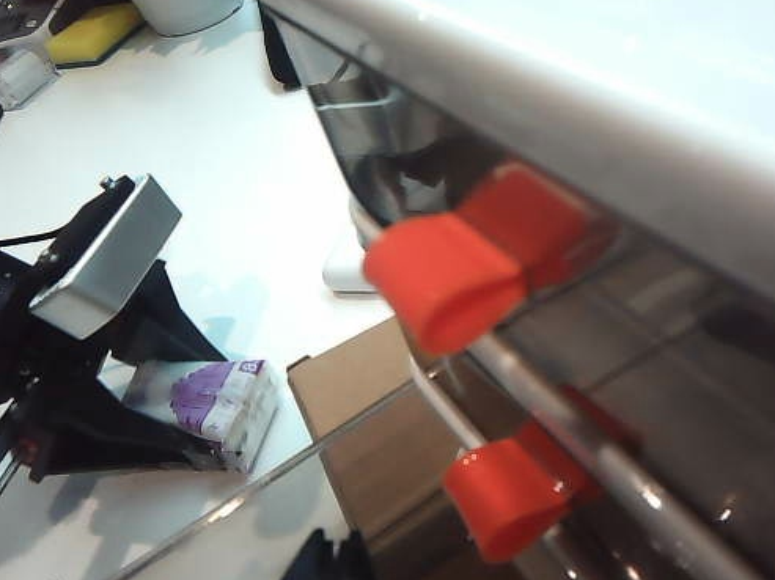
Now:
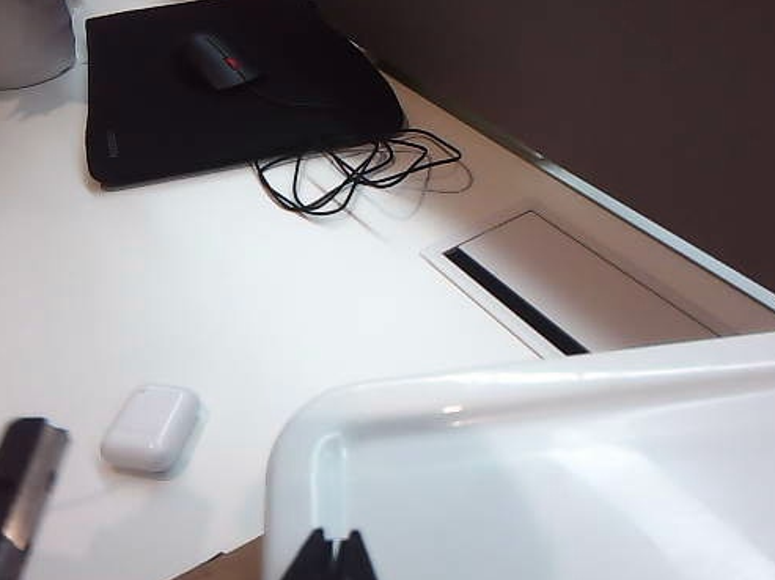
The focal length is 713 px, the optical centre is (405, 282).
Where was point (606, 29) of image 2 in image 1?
out of view
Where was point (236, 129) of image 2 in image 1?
hidden
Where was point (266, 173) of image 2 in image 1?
hidden
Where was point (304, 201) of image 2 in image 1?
hidden
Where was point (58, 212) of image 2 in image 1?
[250, 114]
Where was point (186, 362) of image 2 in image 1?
hidden
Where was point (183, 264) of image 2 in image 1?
hidden
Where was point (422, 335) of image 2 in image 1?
hidden
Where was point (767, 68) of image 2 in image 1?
out of view
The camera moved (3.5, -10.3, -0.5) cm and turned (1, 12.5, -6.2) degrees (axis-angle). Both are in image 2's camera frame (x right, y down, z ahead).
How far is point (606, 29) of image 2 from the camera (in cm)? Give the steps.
Match in image 1: out of view, so can't triangulate
Estimated depth ~ 49.7 cm
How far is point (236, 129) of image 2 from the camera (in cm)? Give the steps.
Match in image 1: hidden, so can't triangulate
Estimated depth ~ 66.4 cm
